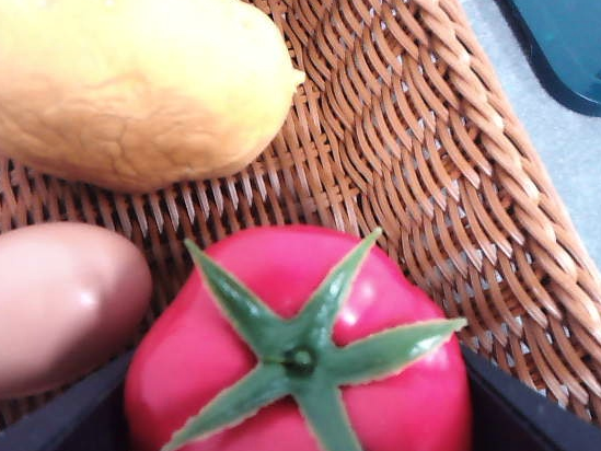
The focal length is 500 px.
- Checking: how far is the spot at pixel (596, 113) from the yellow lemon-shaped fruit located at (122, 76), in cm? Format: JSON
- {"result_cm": 19}
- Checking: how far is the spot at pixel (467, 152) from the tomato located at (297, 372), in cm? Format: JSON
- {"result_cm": 9}
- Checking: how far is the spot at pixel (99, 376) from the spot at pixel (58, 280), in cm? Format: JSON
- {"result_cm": 3}
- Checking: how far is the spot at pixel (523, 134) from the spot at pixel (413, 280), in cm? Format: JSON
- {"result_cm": 6}
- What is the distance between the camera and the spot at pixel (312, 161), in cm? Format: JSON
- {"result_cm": 18}
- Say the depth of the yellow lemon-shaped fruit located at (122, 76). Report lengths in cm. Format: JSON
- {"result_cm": 13}
